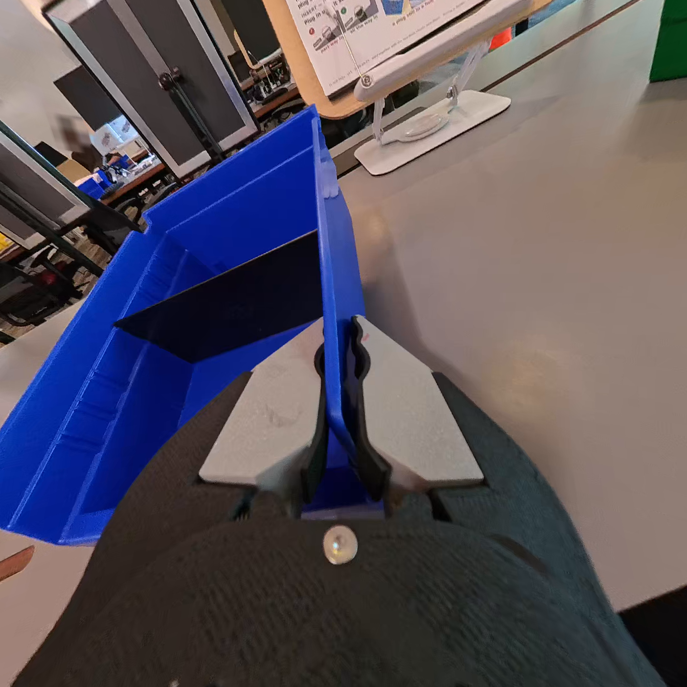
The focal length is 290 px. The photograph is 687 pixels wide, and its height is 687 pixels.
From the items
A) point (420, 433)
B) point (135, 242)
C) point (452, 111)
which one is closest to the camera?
point (420, 433)

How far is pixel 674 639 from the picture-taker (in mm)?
112

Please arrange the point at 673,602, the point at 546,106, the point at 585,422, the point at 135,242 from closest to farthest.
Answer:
the point at 673,602 → the point at 585,422 → the point at 135,242 → the point at 546,106

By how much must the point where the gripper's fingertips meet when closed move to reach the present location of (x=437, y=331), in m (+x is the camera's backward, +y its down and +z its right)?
(-0.088, 0.005, 0.078)

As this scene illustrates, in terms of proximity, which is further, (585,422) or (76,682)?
(585,422)

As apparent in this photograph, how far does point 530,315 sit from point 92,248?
16.972ft

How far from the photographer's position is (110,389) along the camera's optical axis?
0.219 m

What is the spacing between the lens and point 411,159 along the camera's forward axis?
44.1cm

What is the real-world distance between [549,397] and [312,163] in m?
0.276

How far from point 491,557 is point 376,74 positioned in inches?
17.91

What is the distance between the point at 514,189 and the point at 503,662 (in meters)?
0.378

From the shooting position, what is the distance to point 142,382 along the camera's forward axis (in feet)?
0.787

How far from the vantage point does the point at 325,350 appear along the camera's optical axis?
0.354 feet

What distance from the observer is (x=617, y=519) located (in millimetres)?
137

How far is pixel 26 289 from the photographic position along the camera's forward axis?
1987mm

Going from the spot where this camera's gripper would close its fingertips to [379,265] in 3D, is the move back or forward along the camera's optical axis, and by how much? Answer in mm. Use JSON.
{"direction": "forward", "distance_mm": 169}

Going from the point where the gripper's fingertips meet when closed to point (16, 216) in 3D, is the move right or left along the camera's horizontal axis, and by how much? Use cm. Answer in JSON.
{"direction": "left", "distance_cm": 77.5}

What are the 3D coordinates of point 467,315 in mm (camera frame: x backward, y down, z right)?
(-238, -23, 103)

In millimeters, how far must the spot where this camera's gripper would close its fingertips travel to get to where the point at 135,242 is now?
251

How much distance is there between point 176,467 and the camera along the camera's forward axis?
0.066 meters

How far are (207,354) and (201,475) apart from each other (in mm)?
235

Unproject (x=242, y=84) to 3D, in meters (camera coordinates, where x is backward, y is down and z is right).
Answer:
(-2.916, -2.615, -1.023)

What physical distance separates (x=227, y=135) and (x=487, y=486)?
2.963 feet

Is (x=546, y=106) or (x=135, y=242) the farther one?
(x=546, y=106)

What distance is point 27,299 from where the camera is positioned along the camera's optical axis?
80.69 inches

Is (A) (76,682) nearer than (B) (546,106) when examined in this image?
Yes

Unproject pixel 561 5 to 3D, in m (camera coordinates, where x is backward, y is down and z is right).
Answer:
(-2.891, -3.394, 2.188)
